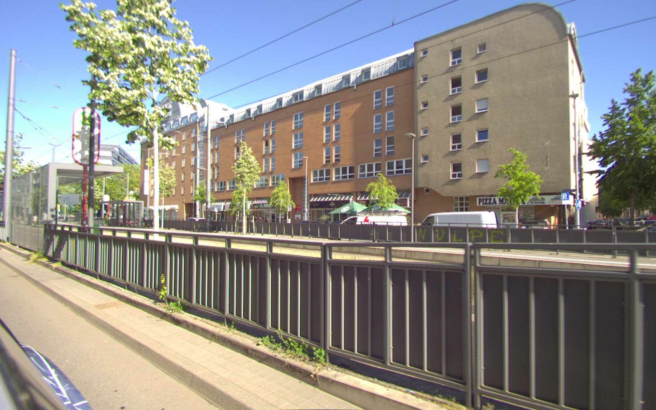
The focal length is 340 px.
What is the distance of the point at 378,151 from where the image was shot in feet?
136

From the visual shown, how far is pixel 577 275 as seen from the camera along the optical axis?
8.55 metres

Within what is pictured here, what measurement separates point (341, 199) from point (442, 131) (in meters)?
14.5

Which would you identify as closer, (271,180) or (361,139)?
(361,139)

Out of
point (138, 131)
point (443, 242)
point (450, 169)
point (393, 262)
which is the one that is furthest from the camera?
point (450, 169)

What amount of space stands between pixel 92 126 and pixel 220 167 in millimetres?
54780

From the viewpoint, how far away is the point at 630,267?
26.5 ft

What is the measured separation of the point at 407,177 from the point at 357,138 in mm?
8439

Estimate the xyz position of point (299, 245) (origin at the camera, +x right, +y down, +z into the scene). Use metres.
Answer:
(-1.06, 1.83, 15.32)

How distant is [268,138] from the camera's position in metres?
52.6

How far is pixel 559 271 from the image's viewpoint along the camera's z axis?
8.98 metres

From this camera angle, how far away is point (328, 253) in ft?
46.3

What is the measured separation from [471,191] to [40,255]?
3121 centimetres

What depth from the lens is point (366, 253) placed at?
13.0 m

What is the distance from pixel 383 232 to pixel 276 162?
3775 cm

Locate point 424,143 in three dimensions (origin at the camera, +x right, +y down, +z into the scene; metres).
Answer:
(10.44, -6.04, 34.95)

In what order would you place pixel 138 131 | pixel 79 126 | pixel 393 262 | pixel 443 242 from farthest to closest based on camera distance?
pixel 443 242
pixel 393 262
pixel 79 126
pixel 138 131

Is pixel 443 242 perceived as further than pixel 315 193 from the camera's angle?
No

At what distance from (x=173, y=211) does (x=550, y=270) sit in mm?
75420

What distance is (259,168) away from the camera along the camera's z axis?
21873mm

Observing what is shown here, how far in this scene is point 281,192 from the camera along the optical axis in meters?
40.5

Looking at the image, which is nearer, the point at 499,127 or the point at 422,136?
the point at 499,127

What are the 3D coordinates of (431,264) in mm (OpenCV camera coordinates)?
(3323, 1811, 10426)
